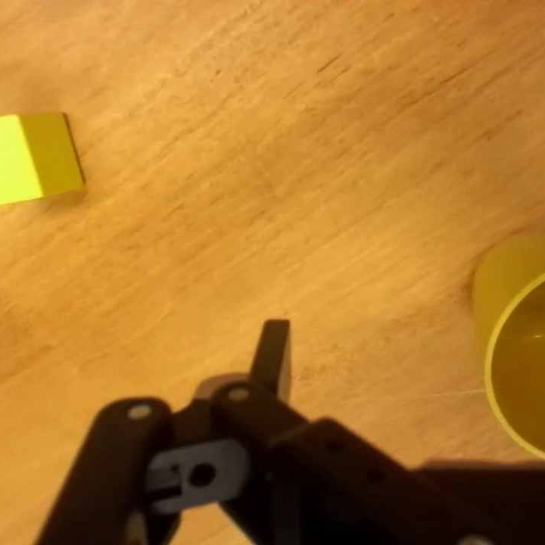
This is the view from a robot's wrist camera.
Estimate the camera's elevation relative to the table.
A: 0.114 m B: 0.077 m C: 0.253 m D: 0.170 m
C: 0.253 m
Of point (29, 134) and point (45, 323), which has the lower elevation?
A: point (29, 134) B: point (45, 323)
B: point (45, 323)
